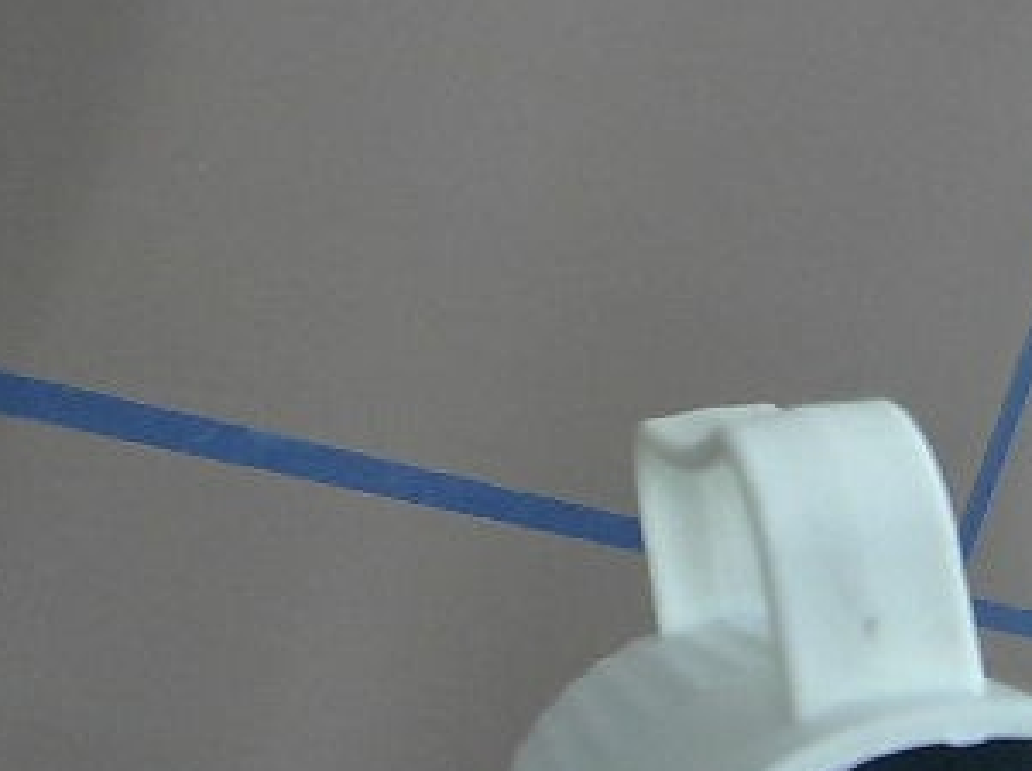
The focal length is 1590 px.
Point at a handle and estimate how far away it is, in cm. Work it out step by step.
Position in the image: (797, 529)
Opposite edges: (781, 408), (829, 706)
Apparent span = √((829 - 781)² + (706 - 408)²) = 302 px
True span ≈ 3.4 cm
Distance from the camera = focal length · true span / apparent span = 1590 · 3.4 / 302 = 17.9 cm
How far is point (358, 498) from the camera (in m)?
0.42
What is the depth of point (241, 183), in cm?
38.9
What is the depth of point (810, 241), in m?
0.48
